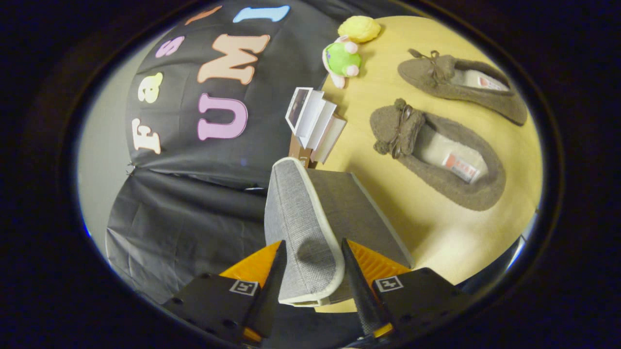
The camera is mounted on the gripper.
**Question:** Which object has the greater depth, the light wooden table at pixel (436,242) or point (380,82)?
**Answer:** Point (380,82) is farther.

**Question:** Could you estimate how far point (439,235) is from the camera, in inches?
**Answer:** Approximately 6in.

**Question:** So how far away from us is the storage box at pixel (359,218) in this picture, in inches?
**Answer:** 9in or so.

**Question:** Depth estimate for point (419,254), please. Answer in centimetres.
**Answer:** 17cm or so.

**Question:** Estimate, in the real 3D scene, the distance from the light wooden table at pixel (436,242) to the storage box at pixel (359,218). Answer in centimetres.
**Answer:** The distance is about 13cm.

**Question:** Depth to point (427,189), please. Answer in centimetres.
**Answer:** Estimated at 19cm.

